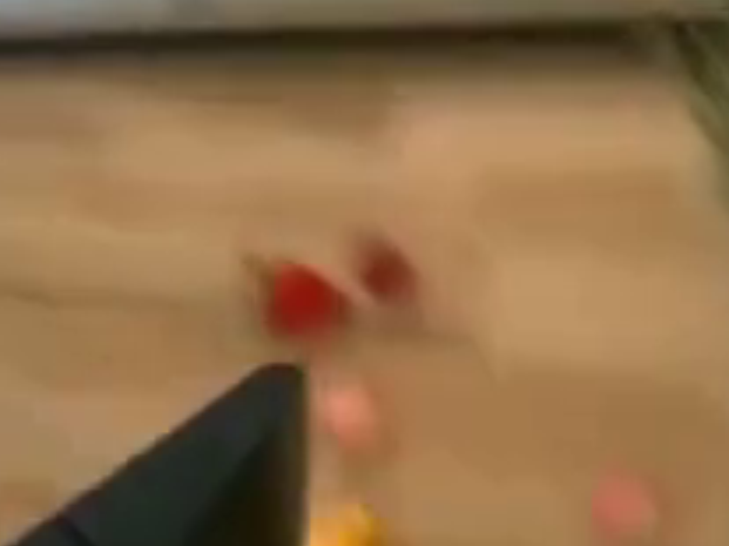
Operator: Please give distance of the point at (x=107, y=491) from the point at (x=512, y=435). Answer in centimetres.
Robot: Close to 36.9 cm.
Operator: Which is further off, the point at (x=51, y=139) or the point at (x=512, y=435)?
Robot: The point at (x=51, y=139).
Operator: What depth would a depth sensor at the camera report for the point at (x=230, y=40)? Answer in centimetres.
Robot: It's about 60.6 cm away.
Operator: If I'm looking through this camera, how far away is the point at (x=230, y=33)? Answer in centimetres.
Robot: Maybe 60.1 cm.
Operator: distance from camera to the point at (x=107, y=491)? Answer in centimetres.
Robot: That's 8.0 cm.
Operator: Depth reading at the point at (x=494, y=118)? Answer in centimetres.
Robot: I'd estimate 50.5 cm.
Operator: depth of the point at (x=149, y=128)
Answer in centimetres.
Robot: Somewhere near 61.0 cm.
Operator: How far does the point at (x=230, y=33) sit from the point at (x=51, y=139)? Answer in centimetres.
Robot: 12.2 cm
